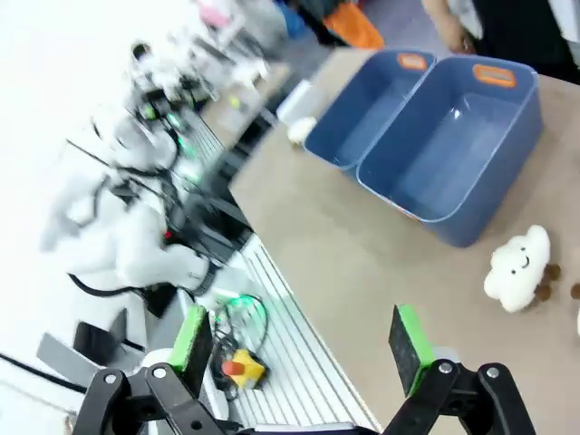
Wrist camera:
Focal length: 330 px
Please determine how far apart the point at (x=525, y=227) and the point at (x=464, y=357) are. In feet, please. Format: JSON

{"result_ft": 0.6}

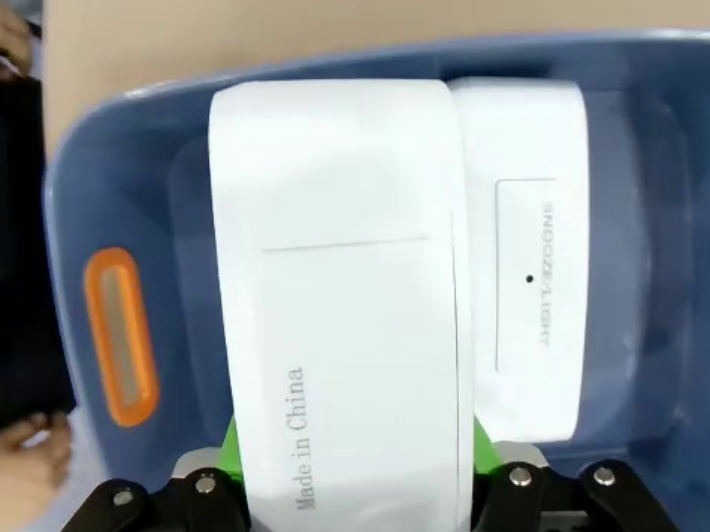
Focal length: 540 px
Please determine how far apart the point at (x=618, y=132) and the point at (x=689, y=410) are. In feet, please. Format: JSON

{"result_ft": 0.5}

